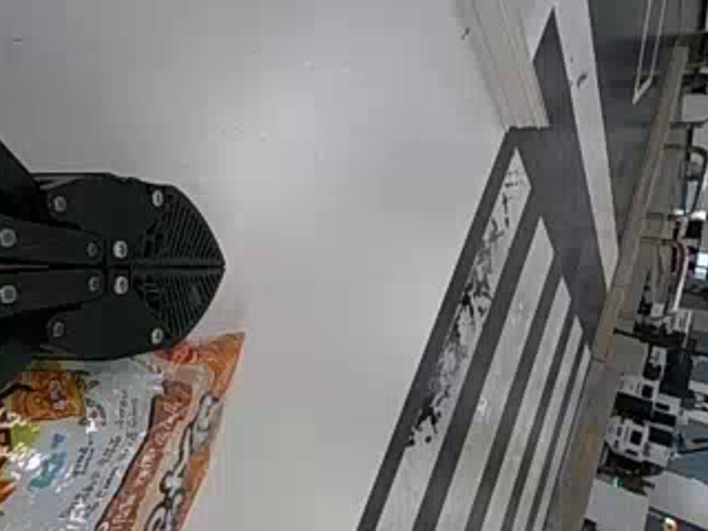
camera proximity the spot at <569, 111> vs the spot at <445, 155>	the spot at <445, 155>
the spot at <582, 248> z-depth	14.1 feet
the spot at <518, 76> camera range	1.5 feet
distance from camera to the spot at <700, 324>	39.4 feet
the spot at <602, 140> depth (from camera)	13.7 feet
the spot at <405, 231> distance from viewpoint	1.3 feet
